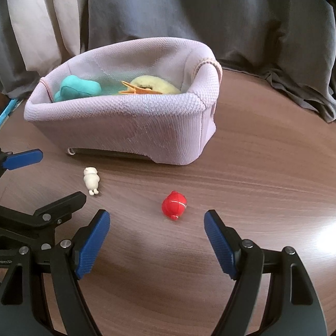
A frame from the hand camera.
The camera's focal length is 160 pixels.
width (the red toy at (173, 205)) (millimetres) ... 21
